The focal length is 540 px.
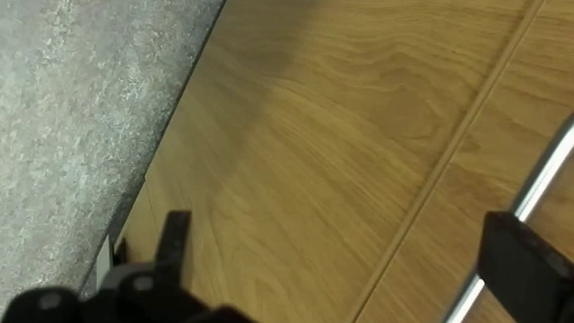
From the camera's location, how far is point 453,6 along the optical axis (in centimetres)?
29.4

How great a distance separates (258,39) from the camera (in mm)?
562

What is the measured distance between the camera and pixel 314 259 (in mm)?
321

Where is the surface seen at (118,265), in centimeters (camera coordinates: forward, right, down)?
(68.7, -22.2, 13.8)

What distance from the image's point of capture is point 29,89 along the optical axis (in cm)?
81.9

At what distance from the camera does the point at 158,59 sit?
870mm

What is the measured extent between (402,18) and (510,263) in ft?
0.707

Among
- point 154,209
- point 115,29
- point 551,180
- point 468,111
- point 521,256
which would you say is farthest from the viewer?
point 115,29

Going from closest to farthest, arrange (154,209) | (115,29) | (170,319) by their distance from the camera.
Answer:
(170,319) → (154,209) → (115,29)

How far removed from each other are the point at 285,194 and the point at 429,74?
0.452 ft

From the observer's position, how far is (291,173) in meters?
0.385

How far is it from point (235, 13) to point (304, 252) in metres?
0.440

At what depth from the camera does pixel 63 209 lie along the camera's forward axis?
900 millimetres

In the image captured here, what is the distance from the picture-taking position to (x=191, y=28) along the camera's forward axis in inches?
34.30

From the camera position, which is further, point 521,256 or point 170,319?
point 521,256

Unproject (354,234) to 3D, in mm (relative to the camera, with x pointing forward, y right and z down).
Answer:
(296, 36, 40)

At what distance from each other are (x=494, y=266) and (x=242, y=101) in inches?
15.73

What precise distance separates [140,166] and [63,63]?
215mm

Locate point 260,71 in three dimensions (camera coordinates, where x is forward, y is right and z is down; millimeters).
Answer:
(522, -27, -87)

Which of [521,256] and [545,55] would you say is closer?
[521,256]

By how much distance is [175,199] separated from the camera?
625 mm

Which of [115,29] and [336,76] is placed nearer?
[336,76]

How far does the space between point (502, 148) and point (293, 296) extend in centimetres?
15.5
